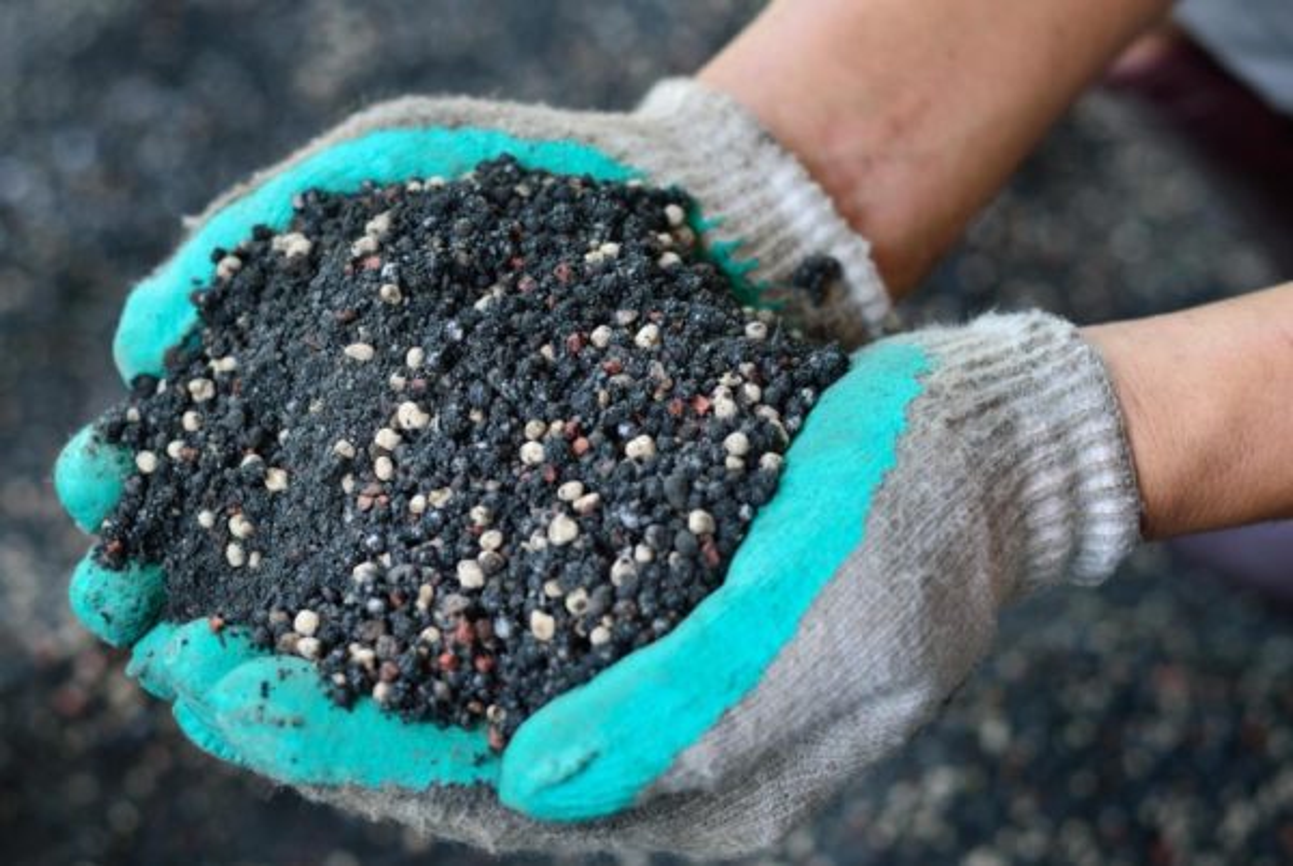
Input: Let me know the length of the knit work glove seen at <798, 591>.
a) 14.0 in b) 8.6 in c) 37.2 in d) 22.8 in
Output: b)
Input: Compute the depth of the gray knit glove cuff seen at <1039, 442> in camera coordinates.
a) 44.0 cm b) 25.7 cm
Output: a)
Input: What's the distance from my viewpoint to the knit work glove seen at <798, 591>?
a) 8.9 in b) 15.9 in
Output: b)
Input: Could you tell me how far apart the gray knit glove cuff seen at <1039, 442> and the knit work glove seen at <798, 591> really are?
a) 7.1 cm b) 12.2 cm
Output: a)
